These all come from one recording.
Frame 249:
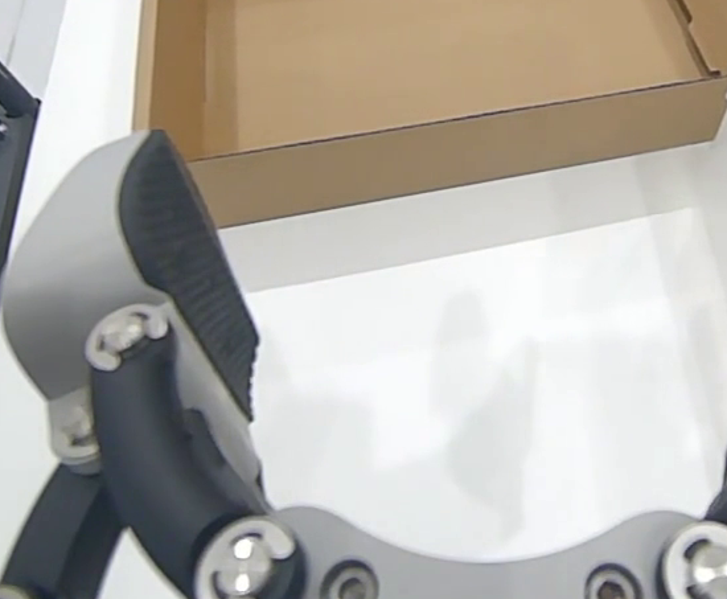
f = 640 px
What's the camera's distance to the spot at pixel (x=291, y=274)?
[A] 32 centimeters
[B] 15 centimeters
[A] 32 centimeters
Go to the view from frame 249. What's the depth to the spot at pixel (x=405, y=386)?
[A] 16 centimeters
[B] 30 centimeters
[B] 30 centimeters
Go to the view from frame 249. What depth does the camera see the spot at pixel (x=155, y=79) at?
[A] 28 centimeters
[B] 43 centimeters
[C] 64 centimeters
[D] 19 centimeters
[A] 28 centimeters
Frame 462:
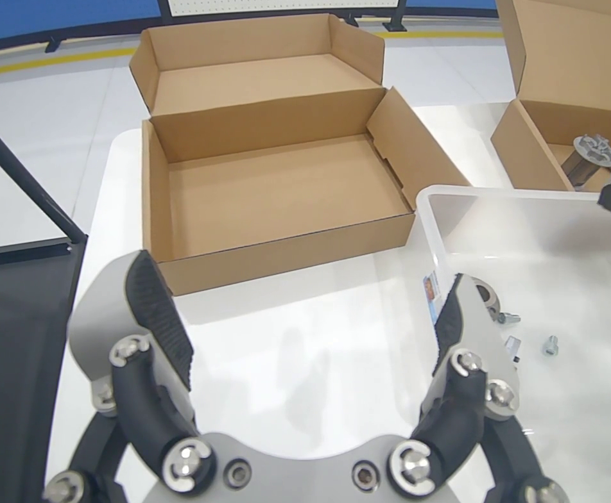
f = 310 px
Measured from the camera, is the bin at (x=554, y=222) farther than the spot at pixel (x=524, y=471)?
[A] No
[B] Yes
[B] Yes
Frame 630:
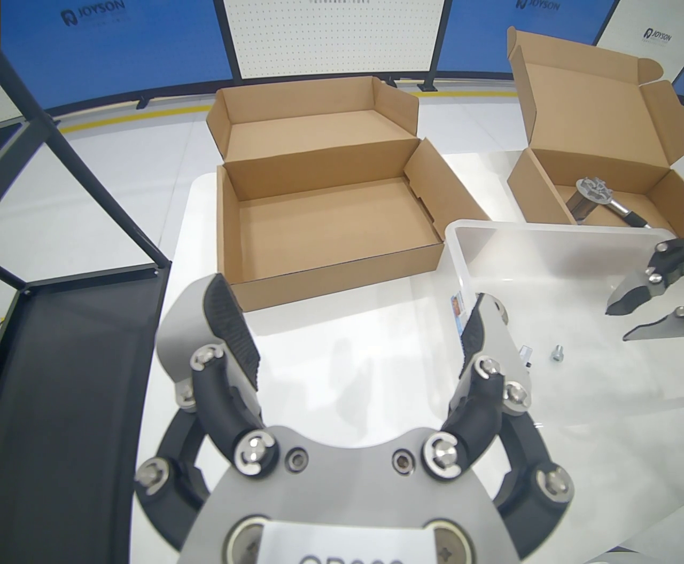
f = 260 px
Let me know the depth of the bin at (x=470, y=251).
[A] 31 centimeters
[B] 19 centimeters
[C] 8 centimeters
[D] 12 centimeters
[A] 31 centimeters
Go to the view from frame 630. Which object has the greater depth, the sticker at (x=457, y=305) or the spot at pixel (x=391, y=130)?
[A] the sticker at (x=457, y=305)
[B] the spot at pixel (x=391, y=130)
[B] the spot at pixel (x=391, y=130)
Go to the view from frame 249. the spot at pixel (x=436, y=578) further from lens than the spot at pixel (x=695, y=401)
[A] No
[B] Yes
[A] No
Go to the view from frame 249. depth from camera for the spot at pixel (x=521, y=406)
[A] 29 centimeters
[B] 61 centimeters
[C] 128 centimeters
[A] 29 centimeters
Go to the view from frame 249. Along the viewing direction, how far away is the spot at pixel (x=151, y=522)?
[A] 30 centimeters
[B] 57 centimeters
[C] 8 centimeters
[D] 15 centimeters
[C] 8 centimeters
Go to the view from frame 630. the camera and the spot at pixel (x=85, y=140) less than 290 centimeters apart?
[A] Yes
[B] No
[A] Yes
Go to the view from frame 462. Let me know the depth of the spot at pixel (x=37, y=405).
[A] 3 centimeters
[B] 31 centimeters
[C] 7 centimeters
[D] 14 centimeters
[B] 31 centimeters
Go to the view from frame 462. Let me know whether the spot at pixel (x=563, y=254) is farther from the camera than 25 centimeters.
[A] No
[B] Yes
[B] Yes
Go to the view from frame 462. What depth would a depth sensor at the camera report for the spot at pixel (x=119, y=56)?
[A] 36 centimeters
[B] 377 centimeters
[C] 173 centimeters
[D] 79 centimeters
[C] 173 centimeters
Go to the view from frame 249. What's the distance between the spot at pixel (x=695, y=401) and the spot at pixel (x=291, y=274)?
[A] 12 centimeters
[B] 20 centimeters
[B] 20 centimeters
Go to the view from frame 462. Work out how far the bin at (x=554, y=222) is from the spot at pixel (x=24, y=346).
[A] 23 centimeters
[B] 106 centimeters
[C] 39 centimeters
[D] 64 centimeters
[D] 64 centimeters
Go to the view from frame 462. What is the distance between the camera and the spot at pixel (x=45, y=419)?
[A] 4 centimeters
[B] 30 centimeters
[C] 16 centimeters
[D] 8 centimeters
[B] 30 centimeters
